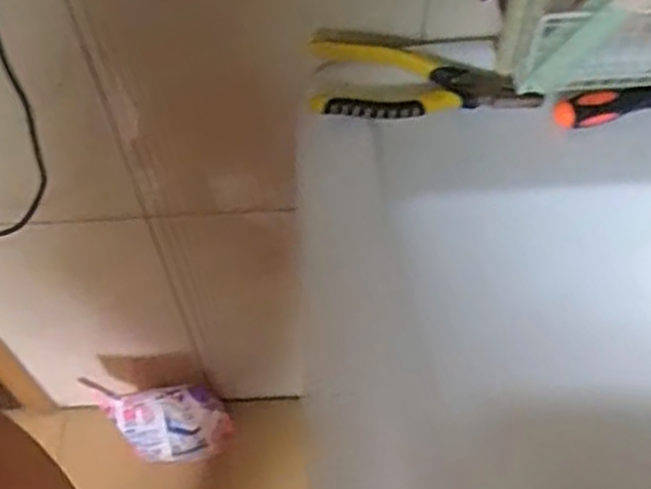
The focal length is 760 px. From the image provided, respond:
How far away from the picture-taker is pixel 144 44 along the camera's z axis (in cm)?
71.5

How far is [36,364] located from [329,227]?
2.375ft

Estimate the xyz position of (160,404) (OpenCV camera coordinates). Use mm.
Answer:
(-257, 249, 1177)

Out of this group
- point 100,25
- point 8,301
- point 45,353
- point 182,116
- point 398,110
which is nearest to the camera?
point 398,110

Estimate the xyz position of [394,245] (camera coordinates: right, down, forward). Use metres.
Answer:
(0.060, 0.001, 0.663)

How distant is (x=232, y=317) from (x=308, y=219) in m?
0.479

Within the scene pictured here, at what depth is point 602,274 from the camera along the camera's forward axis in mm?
632

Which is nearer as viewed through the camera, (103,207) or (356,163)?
(356,163)

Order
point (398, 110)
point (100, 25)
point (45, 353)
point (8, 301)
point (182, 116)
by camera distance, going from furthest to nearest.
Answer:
point (45, 353) → point (8, 301) → point (182, 116) → point (100, 25) → point (398, 110)

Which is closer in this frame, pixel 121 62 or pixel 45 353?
pixel 121 62

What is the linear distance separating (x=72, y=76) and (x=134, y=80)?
6.0 centimetres

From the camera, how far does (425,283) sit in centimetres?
67.6

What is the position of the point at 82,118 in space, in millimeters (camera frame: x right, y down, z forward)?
(-254, -132, 788)

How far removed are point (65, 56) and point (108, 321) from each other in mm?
487

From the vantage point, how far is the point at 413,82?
0.633 meters

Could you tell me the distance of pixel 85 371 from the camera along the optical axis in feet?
3.979

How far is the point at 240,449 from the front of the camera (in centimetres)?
131.1

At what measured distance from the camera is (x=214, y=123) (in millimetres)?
818

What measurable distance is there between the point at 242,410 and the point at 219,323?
0.837ft

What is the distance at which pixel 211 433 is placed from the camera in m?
1.206

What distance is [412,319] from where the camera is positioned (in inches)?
27.46

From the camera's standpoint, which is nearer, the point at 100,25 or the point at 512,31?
the point at 512,31

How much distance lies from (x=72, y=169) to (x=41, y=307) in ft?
1.004
